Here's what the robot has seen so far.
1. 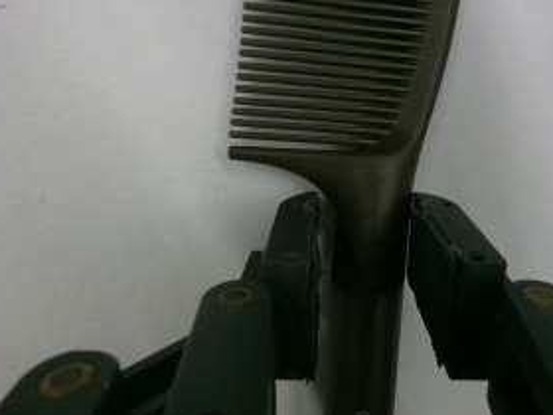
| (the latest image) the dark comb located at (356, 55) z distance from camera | 8.6 cm |
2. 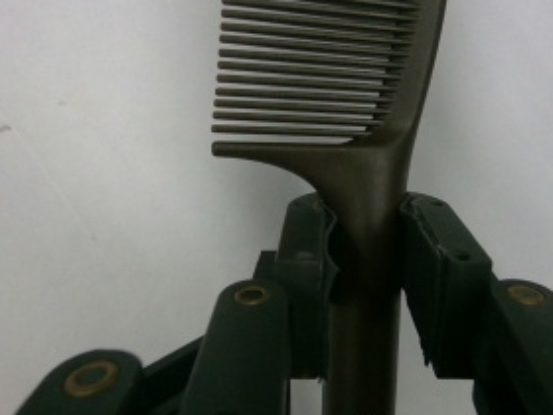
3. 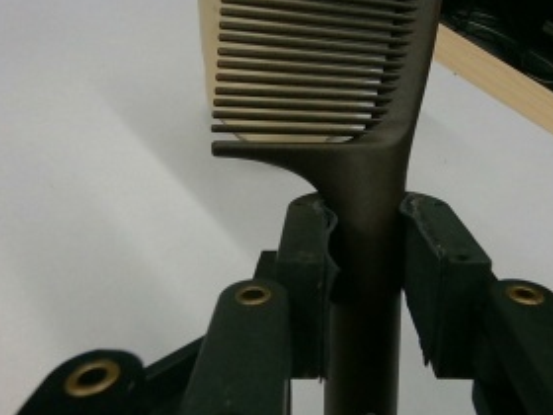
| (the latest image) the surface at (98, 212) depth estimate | 23.8 cm |
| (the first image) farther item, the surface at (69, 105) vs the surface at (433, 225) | the surface at (69, 105) |
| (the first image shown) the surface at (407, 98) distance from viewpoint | 8.6 cm |
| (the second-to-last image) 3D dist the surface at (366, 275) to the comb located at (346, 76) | 4.1 cm |
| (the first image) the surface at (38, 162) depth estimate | 10.6 cm |
